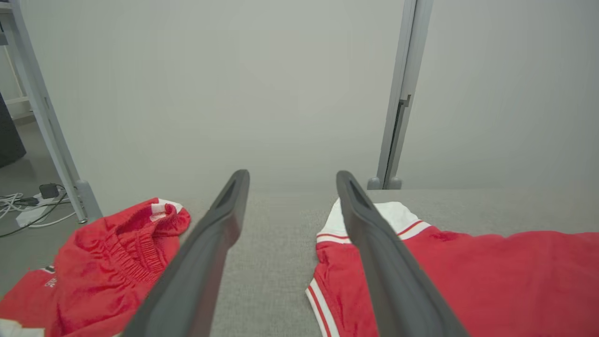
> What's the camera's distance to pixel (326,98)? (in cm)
63.6 cm
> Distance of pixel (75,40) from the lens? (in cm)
55.3 cm
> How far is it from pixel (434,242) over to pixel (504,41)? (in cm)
63.2 cm
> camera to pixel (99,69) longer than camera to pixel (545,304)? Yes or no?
yes
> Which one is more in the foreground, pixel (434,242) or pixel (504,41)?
pixel (434,242)
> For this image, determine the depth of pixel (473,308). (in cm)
21.9 cm
